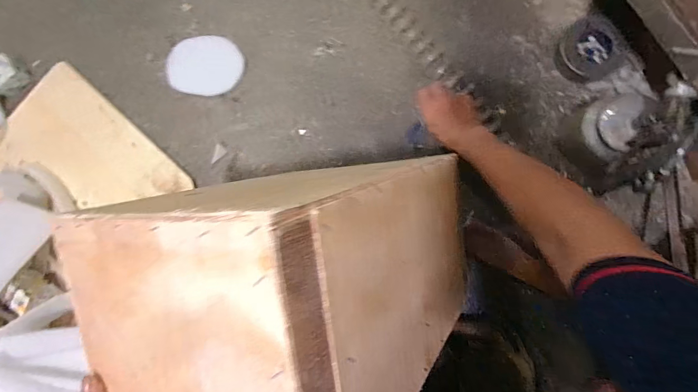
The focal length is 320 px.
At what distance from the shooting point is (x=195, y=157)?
0.675m

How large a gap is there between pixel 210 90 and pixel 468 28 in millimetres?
526

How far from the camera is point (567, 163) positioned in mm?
583

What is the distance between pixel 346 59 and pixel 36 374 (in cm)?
75.9

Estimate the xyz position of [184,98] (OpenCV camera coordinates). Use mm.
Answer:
(-344, -204, 676)

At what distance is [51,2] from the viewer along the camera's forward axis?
0.754 meters

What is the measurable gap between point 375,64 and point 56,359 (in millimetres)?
761

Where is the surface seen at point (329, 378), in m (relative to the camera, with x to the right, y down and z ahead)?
(-0.011, 0.101, 0.178)

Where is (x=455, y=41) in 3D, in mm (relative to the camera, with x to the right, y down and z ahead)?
(204, -295, 618)

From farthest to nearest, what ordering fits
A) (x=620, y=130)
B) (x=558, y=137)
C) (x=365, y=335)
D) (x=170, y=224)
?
(x=558, y=137) → (x=620, y=130) → (x=365, y=335) → (x=170, y=224)

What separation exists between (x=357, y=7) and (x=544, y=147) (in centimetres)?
44.7

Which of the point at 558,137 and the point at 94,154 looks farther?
the point at 94,154

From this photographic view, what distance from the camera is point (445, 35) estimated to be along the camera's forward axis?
0.619 meters

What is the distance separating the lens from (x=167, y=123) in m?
0.685

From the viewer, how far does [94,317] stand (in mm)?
291

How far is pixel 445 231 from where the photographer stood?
1.238ft

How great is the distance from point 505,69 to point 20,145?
3.392 feet

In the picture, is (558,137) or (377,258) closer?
(377,258)

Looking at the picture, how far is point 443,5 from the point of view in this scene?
0.629 meters

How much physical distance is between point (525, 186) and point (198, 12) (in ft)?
2.420

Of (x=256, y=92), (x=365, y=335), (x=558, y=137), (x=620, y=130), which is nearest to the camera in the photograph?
(x=365, y=335)

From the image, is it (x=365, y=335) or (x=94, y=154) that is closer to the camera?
(x=365, y=335)

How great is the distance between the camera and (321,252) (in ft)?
0.569
